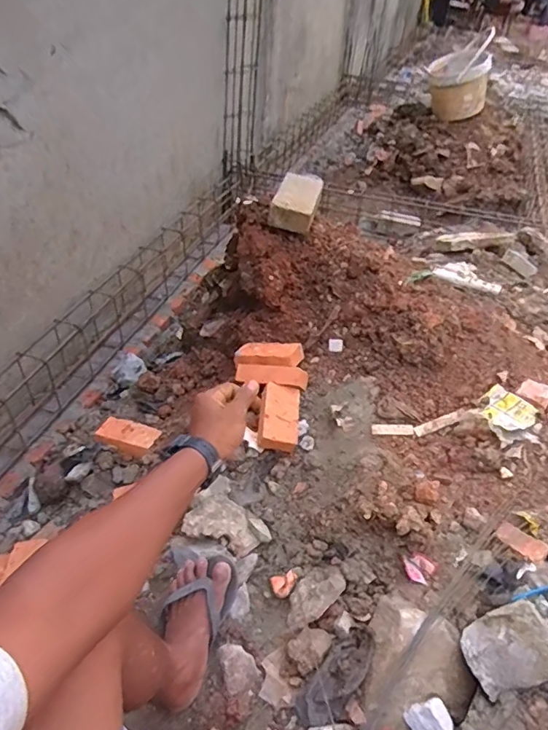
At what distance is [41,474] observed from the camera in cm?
134.0

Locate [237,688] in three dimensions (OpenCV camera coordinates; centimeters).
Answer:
(-6.4, 55.9, 82.6)

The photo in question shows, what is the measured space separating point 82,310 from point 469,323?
1.234 meters

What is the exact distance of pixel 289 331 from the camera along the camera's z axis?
1362 mm

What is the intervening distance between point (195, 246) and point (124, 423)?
1.425m

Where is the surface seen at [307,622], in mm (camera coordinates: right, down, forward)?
(59, 458, 858)

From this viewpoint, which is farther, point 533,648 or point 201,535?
point 201,535

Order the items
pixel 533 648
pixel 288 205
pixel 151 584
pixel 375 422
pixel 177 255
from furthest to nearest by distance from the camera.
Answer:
pixel 177 255
pixel 288 205
pixel 375 422
pixel 151 584
pixel 533 648

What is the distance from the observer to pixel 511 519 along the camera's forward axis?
926 mm

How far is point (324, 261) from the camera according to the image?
4.520 ft

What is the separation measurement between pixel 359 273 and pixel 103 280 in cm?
101.3

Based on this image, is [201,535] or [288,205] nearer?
[201,535]

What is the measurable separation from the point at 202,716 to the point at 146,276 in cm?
169.3

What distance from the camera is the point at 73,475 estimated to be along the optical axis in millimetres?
1242

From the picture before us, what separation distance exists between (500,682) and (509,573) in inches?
6.71

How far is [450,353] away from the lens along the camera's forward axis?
1.179 meters

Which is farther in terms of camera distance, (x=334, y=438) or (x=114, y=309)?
(x=114, y=309)

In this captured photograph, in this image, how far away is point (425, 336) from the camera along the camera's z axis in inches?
46.33

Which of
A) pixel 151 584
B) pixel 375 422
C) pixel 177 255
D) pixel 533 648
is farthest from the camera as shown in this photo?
pixel 177 255

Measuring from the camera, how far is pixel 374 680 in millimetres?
759

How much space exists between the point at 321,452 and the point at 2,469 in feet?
2.955

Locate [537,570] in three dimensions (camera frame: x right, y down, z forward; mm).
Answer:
(457, 357, 842)

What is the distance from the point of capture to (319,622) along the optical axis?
0.878 metres
